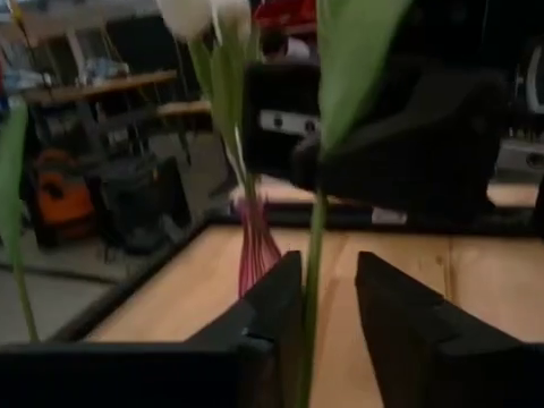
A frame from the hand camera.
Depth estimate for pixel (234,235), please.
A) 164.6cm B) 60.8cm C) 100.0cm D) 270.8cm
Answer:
B
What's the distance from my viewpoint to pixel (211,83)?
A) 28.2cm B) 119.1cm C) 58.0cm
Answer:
A
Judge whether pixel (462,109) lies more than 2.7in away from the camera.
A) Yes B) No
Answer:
A
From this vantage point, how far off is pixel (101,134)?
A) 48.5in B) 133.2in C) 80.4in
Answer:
B
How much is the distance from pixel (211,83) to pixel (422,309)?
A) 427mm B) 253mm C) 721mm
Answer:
B
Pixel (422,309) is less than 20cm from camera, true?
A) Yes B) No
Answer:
A
